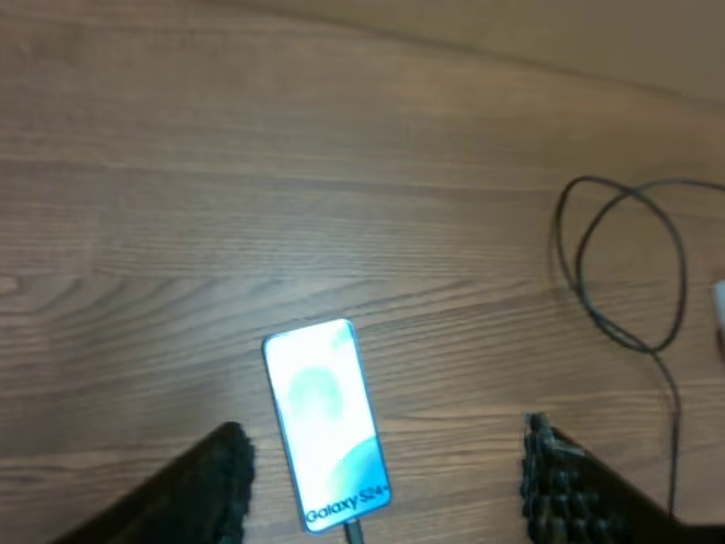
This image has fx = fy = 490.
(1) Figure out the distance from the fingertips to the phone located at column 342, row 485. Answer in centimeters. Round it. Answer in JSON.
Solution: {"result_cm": 33}
